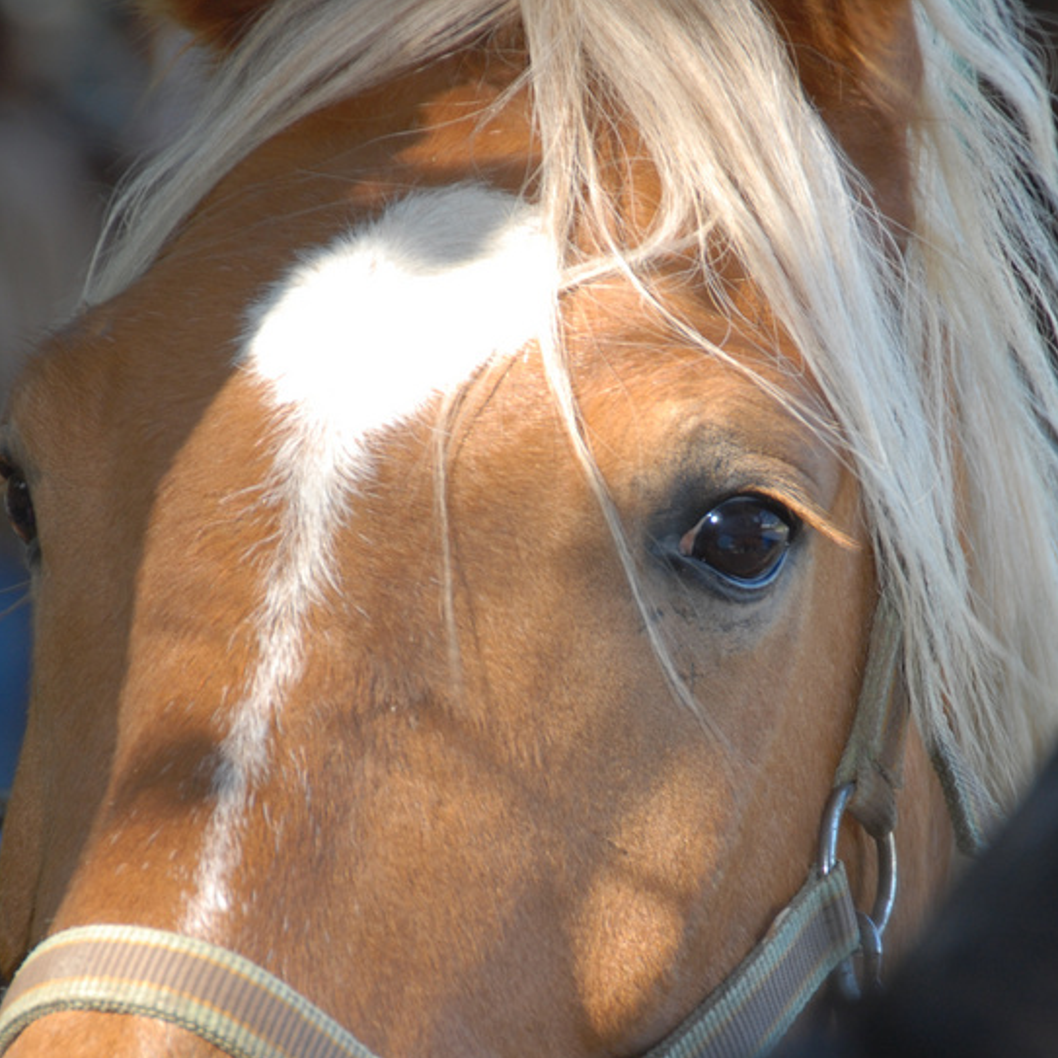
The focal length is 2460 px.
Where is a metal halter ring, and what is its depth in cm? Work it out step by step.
Position in the image: (883, 860)
Edges: (834, 788), (881, 953)
Size in the image = sqrt((881 - 834)^2 + (953 - 788)^2) = 172 px
Real size: about 5.0 cm
Depth = focal length * real size / size in the image = 2460 * 5.0 / 172 = 71.5 cm
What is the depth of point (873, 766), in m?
0.716
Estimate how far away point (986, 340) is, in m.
0.761
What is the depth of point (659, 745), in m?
0.650
